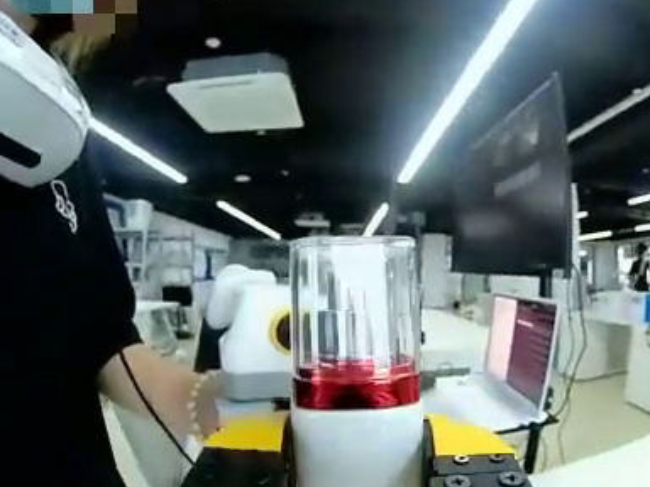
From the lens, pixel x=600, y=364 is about 110.8 inches away.
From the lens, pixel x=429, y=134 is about 129.1 inches away.
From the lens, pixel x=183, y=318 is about 200.3 inches away.
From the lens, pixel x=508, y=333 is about 31.0 inches away.
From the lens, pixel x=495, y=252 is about 29.5 inches away.
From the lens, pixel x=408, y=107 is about 125.5 inches away.
